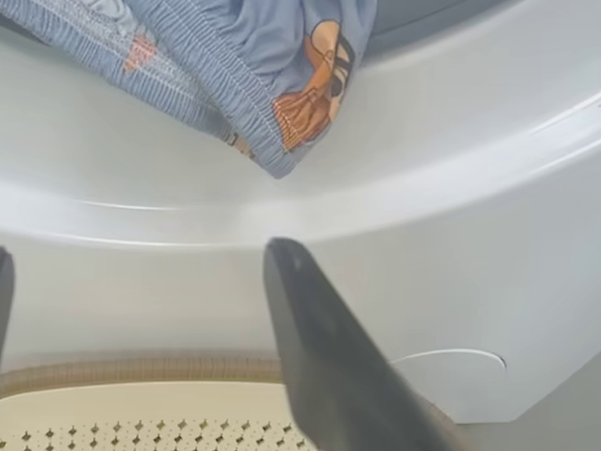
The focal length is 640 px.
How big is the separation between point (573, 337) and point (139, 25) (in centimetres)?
31.9

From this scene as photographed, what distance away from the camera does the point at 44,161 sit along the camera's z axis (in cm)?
23.2

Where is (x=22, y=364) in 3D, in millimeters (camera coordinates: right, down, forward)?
(-137, 71, 305)

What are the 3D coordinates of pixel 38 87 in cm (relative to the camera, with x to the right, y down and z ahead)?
(-9.1, -4.8, 20.7)

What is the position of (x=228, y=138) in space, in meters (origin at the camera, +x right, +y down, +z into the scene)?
(-0.023, -0.029, 0.210)

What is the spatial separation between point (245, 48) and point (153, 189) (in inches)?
3.44

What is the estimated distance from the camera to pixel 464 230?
29.8cm

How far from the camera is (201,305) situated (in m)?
0.300

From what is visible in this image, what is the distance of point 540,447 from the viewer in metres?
0.496

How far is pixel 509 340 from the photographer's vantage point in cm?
39.2

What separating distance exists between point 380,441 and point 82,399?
262 millimetres

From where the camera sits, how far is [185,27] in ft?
0.604

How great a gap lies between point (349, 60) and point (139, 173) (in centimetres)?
9.5

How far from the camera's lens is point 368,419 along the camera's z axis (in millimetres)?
77

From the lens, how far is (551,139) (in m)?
0.273

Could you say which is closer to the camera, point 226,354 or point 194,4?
point 194,4

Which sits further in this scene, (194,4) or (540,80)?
(540,80)

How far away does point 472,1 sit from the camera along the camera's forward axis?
0.225 meters

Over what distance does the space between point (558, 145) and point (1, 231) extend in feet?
0.726

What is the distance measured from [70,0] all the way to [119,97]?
0.048m

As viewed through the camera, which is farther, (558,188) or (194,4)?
(558,188)
